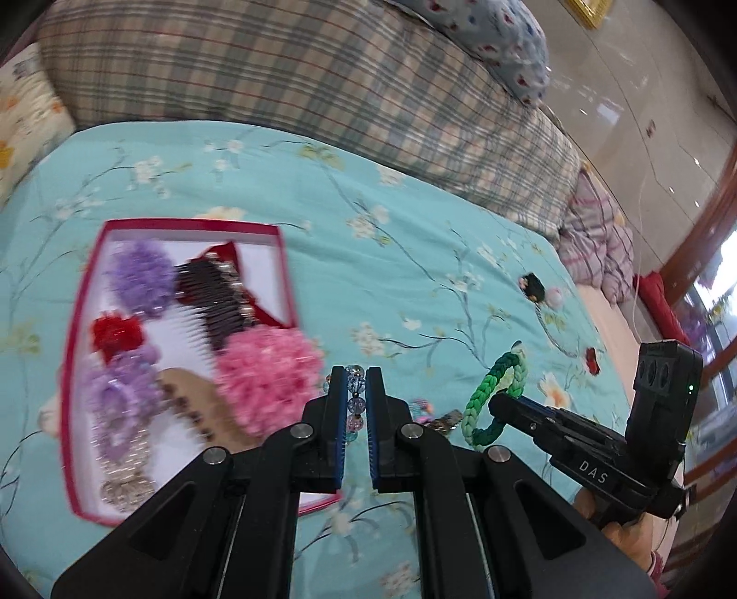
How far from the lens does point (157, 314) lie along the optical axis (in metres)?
0.217

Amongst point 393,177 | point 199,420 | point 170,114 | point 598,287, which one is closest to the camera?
point 199,420

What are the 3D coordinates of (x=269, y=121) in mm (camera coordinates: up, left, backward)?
(297, 140, -386)

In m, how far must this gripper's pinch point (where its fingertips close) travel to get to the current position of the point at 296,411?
0.071

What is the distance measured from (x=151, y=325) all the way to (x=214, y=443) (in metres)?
0.127

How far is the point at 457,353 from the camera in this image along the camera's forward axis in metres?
0.349

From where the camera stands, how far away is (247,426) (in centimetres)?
16.1

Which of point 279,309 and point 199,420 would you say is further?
point 279,309

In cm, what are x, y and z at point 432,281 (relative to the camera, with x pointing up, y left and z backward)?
(3.1, -11.6, -41.3)

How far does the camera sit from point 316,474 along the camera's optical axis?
2.49 inches

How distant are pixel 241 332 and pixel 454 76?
22.31 inches

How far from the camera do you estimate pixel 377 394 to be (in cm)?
9.7

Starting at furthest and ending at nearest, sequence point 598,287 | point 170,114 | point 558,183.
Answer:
point 598,287, point 558,183, point 170,114

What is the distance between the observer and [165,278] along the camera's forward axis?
218mm

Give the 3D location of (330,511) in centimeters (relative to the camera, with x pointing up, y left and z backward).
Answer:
(-16.6, 2.0, -18.1)

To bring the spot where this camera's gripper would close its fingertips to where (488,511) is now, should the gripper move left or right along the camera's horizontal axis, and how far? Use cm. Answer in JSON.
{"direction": "right", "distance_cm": 3.3}

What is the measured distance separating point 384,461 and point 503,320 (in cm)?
41.2

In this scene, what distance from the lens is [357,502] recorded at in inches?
7.66

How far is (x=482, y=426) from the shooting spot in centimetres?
19.8

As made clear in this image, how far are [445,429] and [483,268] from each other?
0.299 meters

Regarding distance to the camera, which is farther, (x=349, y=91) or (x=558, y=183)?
(x=558, y=183)

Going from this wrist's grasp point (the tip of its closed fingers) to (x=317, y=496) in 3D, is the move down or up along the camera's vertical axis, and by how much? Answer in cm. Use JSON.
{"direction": "down", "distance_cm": 12.2}

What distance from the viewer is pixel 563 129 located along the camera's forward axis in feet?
1.983

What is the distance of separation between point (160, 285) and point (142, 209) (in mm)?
132

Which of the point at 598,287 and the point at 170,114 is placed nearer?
the point at 170,114

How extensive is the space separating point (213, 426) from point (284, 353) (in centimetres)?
7.7

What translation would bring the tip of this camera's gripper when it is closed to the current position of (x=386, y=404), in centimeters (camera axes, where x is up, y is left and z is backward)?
(0.0, -1.1, 3.9)
